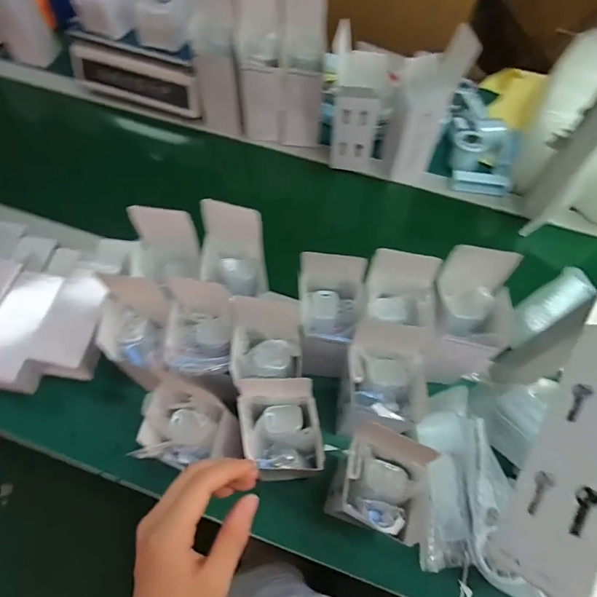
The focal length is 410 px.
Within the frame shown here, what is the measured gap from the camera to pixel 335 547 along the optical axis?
21.45 inches

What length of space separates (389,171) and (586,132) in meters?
0.306

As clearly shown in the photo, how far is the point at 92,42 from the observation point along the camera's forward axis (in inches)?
31.33

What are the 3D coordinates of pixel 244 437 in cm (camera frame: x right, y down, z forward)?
(-5.3, 13.7, 40.3)

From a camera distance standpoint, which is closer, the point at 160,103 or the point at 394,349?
the point at 394,349

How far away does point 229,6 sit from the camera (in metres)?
0.677

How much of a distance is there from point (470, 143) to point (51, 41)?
941 mm

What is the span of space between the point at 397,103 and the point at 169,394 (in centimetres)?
63.2

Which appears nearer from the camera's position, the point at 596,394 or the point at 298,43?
the point at 596,394

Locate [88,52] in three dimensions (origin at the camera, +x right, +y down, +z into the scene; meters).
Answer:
(-0.416, -0.487, 0.811)

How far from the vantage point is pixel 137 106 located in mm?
901

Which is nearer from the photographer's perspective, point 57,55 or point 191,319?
point 191,319

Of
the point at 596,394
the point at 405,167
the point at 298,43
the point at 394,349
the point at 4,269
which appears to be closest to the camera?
the point at 596,394

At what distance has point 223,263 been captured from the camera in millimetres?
508

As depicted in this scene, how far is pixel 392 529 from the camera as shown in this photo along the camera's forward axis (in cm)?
40.8

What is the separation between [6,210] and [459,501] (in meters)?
0.874

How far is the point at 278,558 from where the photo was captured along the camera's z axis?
54.6 centimetres

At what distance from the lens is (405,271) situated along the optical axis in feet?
1.505

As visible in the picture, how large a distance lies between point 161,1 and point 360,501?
853mm

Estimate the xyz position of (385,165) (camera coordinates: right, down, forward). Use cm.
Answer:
(16.7, -25.5, 78.5)

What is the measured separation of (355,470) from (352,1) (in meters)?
1.200

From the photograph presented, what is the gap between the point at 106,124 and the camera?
3.297 ft

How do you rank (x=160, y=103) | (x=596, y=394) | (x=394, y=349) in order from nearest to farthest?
(x=596, y=394)
(x=394, y=349)
(x=160, y=103)
